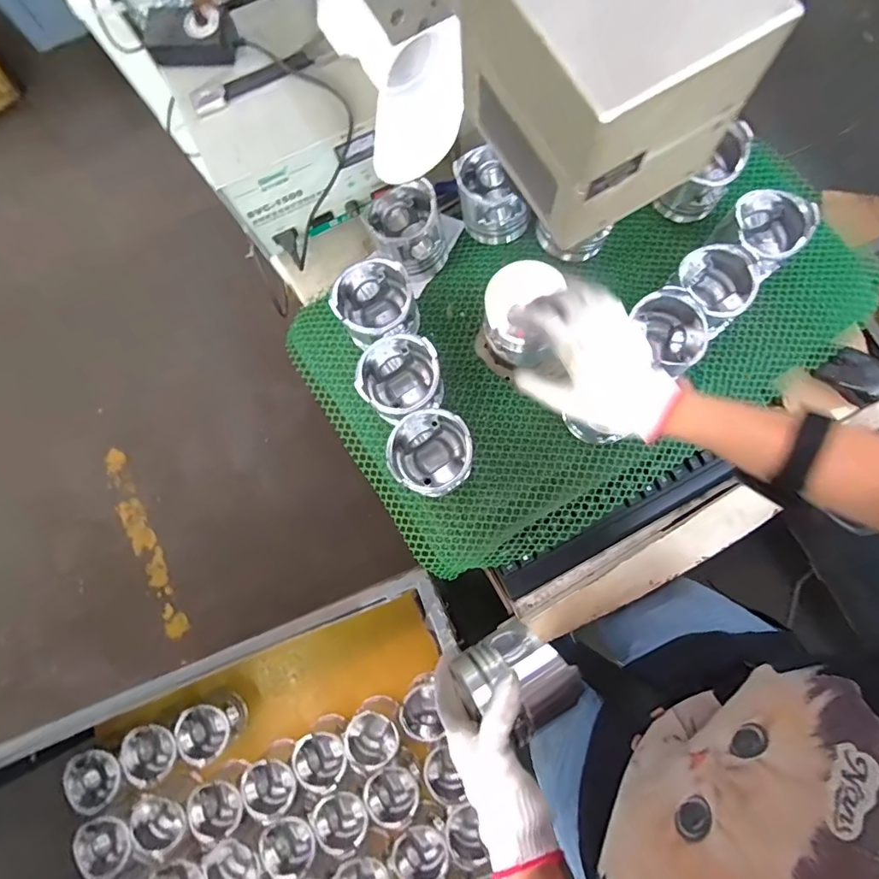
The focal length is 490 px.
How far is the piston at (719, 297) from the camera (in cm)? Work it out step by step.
Edge pixels: (699, 247), (740, 315)
True size ≈ 9.5 cm
Size in pixels = √((740 − 699)² + (315 − 247)²) = 79 px
Depth = focal length × true size / size in pixels = 490 × 9.5 / 79 = 58.9 cm
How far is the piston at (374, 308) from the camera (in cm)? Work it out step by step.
Edge pixels: (359, 261), (383, 336)
True size ≈ 9.4 cm
Size in pixels = √((383 − 359)² + (336 − 261)²) = 79 px
Depth = focal length × true size / size in pixels = 490 × 9.4 / 79 = 58.3 cm
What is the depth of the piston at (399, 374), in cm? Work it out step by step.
Edge pixels: (397, 334), (397, 423)
True size ≈ 10.4 cm
Size in pixels = 423 − 334 = 89 px
Depth = focal length × true size / size in pixels = 490 × 10.4 / 89 = 57.3 cm
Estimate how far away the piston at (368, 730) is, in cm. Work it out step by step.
Edge pixels: (372, 696), (372, 771)
True size ≈ 13.2 cm
Size in pixels = 771 − 696 = 75 px
Depth = focal length × true size / size in pixels = 490 × 13.2 / 75 = 86.2 cm
